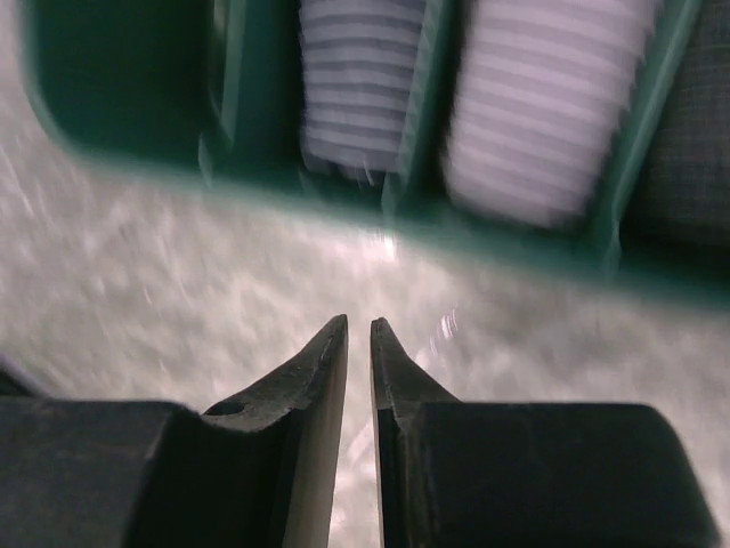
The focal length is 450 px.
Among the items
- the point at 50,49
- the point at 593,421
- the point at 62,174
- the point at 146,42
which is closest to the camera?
the point at 593,421

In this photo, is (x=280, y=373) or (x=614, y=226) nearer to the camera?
(x=280, y=373)

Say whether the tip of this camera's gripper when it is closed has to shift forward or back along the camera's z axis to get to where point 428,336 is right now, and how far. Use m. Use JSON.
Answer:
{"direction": "forward", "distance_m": 0.069}

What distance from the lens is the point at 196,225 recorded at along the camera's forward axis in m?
0.240

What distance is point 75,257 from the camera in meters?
0.273

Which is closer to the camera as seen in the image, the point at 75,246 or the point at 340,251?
the point at 340,251

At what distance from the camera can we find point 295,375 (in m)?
0.094

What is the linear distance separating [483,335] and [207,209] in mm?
154

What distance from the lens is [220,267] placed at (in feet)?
0.798

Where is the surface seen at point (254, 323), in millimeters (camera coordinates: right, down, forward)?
(-65, 29, 246)

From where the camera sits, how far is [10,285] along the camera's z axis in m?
0.297

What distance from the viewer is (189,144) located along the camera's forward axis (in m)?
0.172

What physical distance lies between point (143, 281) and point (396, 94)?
19.9 centimetres

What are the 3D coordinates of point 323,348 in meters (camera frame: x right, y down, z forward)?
(-0.013, 0.019, 0.111)

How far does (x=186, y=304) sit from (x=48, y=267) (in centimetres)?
10.4

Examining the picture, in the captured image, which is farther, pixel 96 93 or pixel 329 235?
pixel 329 235

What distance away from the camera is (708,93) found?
0.114 metres

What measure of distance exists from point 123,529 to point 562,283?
7.53 inches

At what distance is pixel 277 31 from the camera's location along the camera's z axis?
5.80 inches

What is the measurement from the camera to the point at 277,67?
6.01 inches

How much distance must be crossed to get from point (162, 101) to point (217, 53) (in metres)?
0.040

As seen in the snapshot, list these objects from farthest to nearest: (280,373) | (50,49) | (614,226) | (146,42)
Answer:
1. (146,42)
2. (50,49)
3. (614,226)
4. (280,373)

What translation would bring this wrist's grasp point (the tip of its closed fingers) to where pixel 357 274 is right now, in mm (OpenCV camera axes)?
(-3, -17, 71)

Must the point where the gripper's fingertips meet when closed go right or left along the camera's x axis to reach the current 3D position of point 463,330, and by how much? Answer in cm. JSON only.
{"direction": "right", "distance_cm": 4.8}

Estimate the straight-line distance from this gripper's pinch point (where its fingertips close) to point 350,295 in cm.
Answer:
7.6

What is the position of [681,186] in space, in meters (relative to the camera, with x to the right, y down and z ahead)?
(0.084, -0.023, 0.121)

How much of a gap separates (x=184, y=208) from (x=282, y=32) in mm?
124
